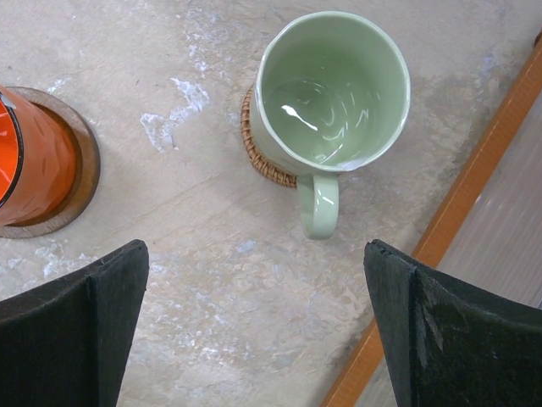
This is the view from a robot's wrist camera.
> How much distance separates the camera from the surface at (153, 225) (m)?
0.281 metres.
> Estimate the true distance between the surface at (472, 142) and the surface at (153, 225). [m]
0.274 metres.
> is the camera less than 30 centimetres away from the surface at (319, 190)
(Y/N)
Y.
